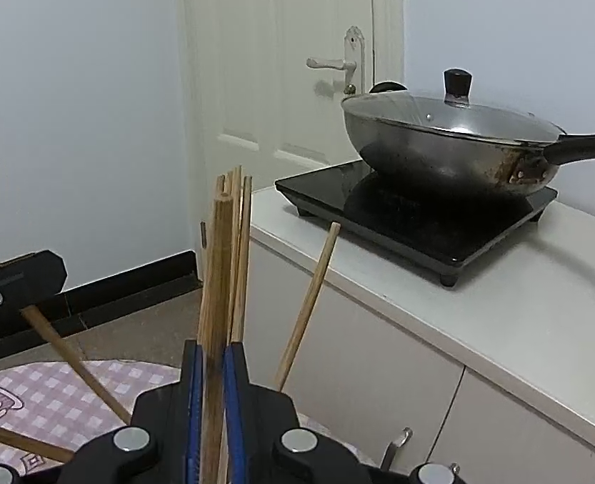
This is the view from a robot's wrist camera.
How much is the distance from the white counter at (531, 322) to the black hob at (424, 222)? (Unit: millimetres) Answer in JSON.
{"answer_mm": 164}
I'm trying to figure out if the point at (568, 249) or the lidded wok at (446, 136) is closer to the camera. Which? Answer in JSON.
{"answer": "lidded wok at (446, 136)"}
Which is nearer to the camera, would you say: the point at (250, 46) or the black hob at (424, 222)? Answer in JSON.
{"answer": "black hob at (424, 222)"}
Would you say the point at (442, 171) sits under 250mm away from the camera? Answer in JSON.
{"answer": false}
